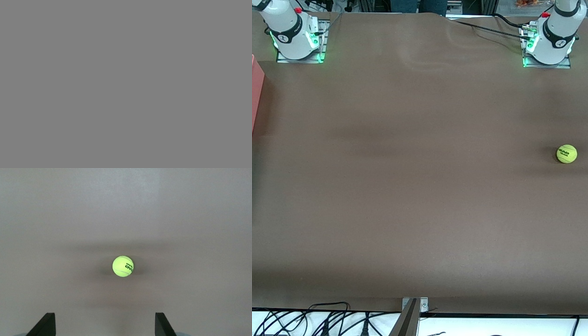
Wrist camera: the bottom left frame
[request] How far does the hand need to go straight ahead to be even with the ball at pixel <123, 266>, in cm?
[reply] The ball at pixel <123, 266> is 31 cm ahead.
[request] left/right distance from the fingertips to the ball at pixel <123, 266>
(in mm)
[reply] Something like 29 mm to the right.
